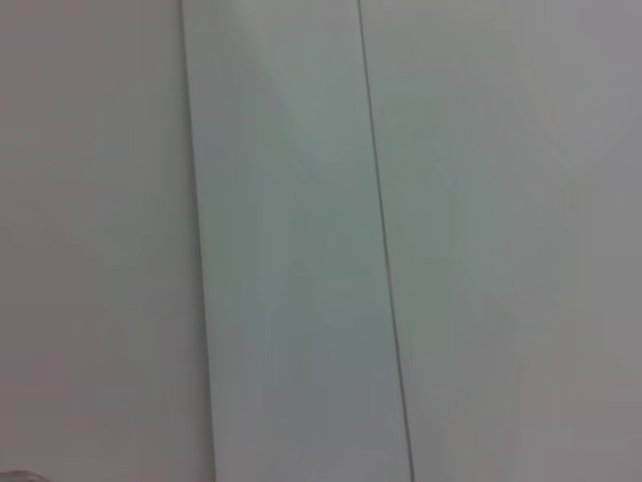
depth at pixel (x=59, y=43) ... 78.8 cm
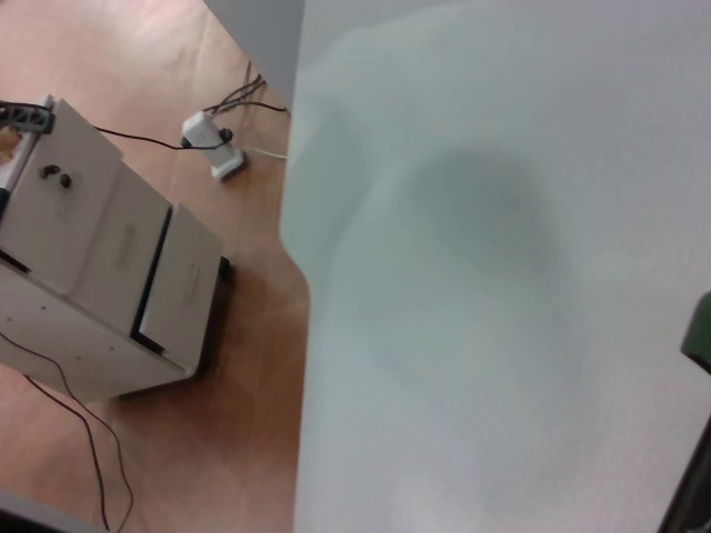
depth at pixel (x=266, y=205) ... 167.4 cm
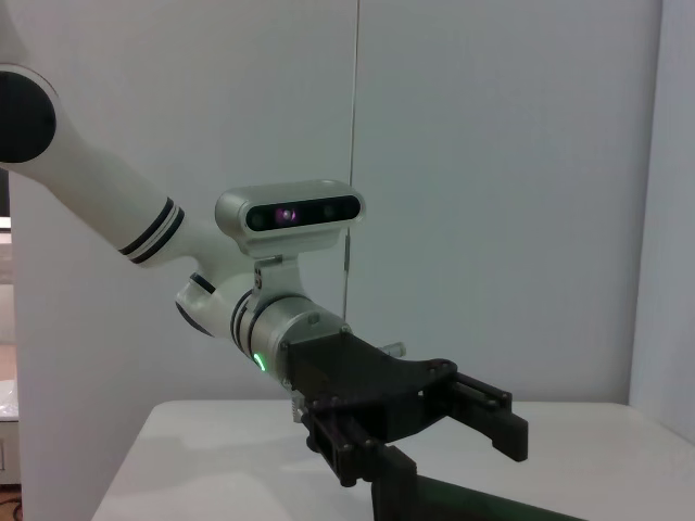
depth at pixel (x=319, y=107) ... 75.5 cm
